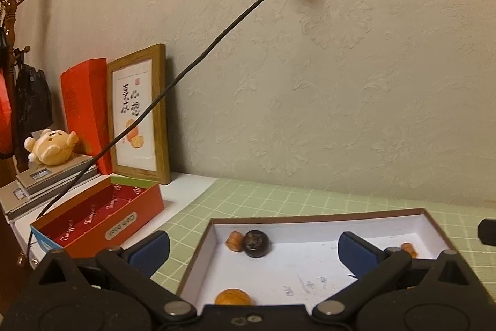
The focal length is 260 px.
1. Knock the small plush bear at (x=52, y=148) into the dark round fruit at (x=256, y=241): which way does the dark round fruit at (x=256, y=241) go on camera, left or right?
right
2. If the patterned wallpaper at (x=384, y=74) and the small plush bear at (x=52, y=148) are sorted by x with reverse=True, which ends up last, the patterned wallpaper at (x=384, y=74) or the small plush bear at (x=52, y=148)?
the small plush bear
3. To push the patterned wallpaper at (x=384, y=74) closer to the dark round fruit at (x=256, y=241), which way in the camera image should the gripper shove it, right or left?
left
